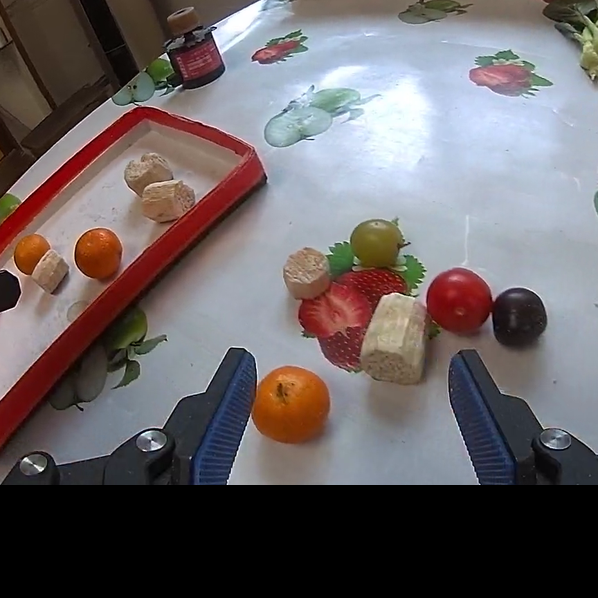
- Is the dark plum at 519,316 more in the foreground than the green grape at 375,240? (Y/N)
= Y
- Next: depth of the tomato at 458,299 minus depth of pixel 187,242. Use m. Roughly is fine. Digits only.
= -0.10
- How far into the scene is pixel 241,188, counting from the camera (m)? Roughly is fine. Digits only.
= 0.29
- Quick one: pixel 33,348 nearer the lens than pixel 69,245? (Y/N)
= Y
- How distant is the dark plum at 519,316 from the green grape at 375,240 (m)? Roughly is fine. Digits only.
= 0.08
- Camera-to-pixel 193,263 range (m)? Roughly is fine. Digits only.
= 0.28
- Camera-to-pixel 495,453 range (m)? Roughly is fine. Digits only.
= 0.07
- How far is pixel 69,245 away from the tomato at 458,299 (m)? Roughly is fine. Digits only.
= 0.31
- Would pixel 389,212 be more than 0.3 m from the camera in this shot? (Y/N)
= N
